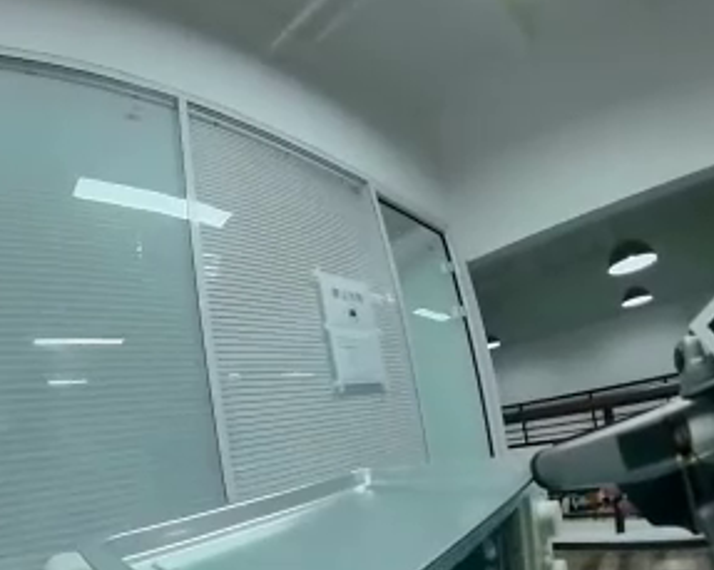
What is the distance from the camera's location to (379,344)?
1.599 m

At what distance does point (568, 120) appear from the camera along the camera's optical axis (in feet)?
7.784

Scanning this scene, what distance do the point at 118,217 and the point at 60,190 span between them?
172 millimetres

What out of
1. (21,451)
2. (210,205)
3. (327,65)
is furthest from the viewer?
(327,65)

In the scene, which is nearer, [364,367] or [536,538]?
[536,538]

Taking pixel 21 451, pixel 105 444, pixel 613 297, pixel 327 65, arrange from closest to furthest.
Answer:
pixel 21 451 → pixel 105 444 → pixel 327 65 → pixel 613 297

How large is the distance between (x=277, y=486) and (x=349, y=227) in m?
1.187

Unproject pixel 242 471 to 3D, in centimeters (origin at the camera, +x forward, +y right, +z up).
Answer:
(87.9, -29.6, -49.2)

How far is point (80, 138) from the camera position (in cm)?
94.4

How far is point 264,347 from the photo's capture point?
112.4cm

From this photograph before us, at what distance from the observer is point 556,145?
2.405 meters

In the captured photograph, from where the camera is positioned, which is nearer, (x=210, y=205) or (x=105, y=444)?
(x=105, y=444)

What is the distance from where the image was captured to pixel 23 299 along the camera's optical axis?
2.135ft

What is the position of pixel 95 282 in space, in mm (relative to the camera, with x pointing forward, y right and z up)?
(804, -634, 40)

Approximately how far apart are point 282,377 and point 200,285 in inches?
14.92

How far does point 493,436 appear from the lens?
2.221 metres

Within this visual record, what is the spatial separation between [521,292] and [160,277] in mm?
3522

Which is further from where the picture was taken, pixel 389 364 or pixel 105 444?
pixel 389 364

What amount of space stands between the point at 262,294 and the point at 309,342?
23.4 centimetres

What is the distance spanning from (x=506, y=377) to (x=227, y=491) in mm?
3375

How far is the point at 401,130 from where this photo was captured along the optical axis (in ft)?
9.177

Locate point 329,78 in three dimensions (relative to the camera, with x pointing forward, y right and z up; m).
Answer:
(2.281, -0.122, 1.250)

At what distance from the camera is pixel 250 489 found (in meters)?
0.871
